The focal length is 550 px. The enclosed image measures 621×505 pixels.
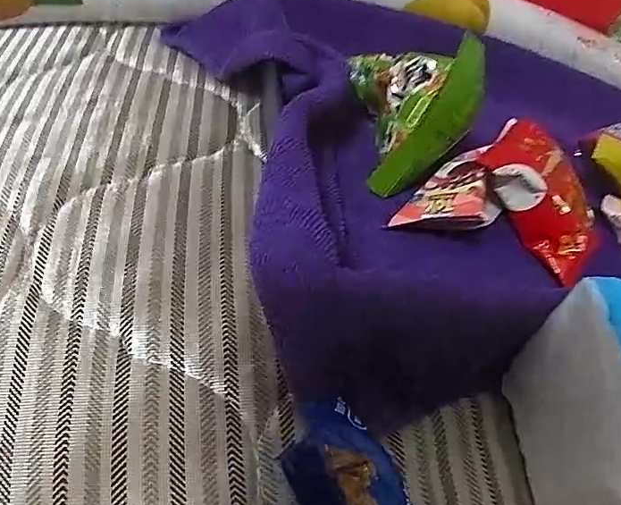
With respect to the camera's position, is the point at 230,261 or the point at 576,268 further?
the point at 576,268

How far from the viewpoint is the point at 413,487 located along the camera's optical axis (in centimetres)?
14.4

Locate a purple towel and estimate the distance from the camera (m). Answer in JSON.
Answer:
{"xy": [382, 300], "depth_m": 0.137}

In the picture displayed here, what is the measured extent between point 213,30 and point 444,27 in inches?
5.02

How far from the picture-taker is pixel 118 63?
25.4 cm

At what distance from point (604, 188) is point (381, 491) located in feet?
0.812

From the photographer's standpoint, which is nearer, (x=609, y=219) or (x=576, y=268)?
(x=576, y=268)

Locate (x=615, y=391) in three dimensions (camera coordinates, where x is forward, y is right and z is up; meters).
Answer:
(0.122, 0.078, -0.032)

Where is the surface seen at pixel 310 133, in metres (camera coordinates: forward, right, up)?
(0.186, -0.001, 0.041)

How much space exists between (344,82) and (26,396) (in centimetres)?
16.2

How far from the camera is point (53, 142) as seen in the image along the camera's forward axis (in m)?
0.206

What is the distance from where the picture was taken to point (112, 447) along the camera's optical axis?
0.132 metres

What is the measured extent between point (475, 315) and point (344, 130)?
112 mm

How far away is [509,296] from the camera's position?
5.86 inches

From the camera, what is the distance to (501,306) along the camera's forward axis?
14.7 cm

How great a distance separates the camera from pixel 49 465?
124 millimetres

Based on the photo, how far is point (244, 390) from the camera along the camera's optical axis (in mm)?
153

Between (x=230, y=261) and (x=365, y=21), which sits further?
(x=365, y=21)
